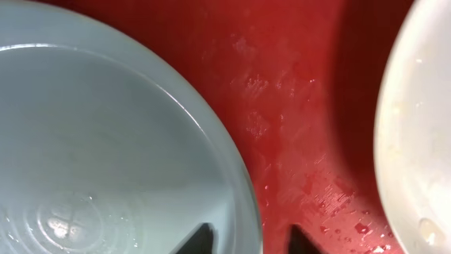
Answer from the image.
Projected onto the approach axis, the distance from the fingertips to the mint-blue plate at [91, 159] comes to 2.9 centimeters.
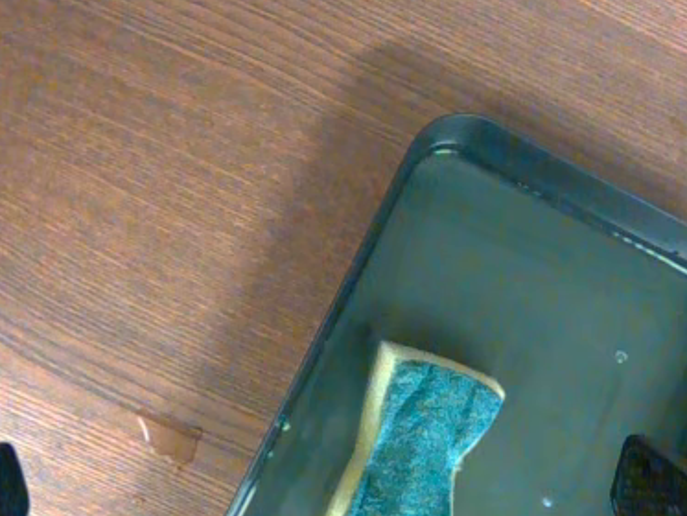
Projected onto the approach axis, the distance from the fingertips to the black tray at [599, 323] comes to 17.1 centimeters.
